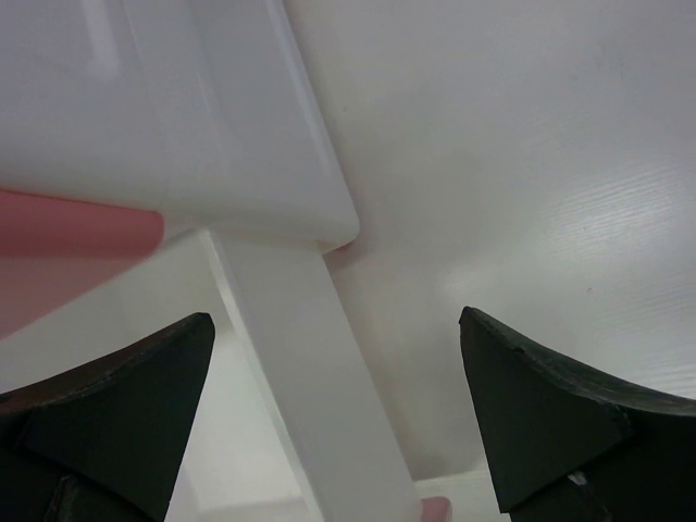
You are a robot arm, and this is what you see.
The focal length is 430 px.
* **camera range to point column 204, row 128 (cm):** 22
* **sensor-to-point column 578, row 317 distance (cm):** 38
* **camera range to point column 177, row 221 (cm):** 21
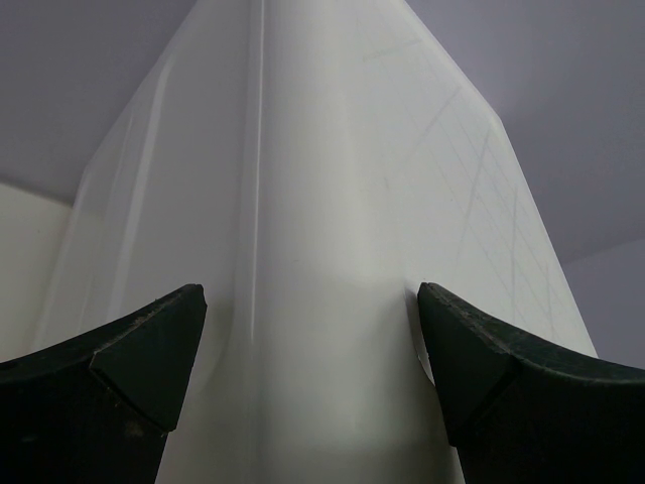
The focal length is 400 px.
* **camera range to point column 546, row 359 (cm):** 8
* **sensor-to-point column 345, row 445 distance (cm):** 11
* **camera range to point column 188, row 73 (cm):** 27
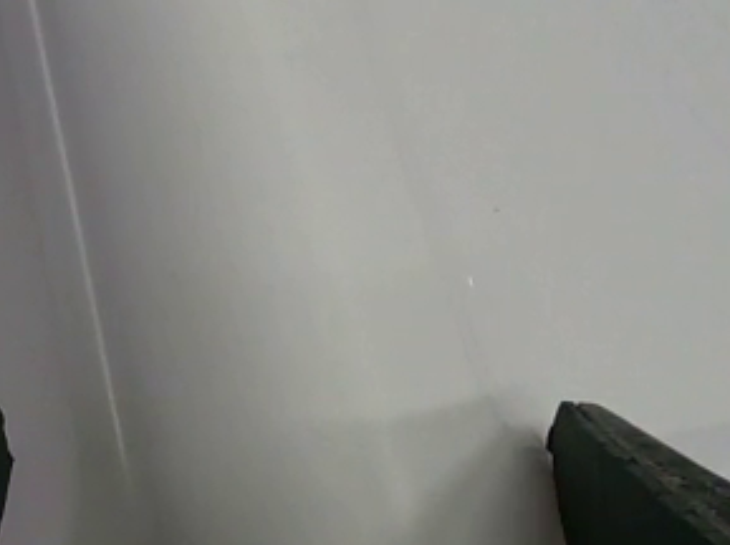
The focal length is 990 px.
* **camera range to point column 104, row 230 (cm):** 14
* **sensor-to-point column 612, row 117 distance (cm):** 21
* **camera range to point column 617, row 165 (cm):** 21
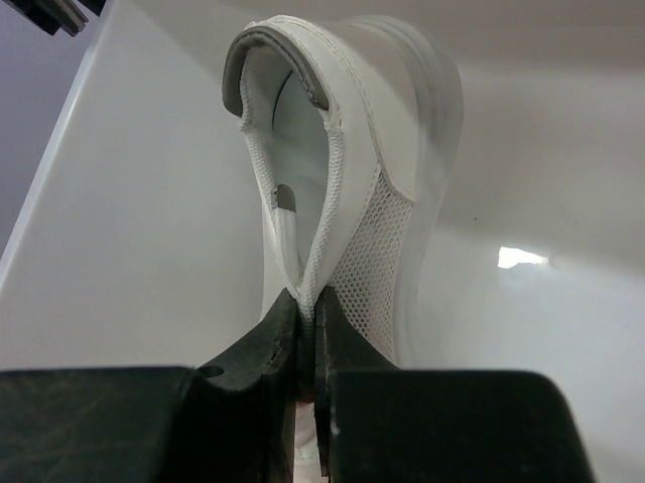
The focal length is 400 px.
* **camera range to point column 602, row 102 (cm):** 20
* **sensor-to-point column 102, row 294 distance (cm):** 15
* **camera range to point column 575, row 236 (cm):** 20
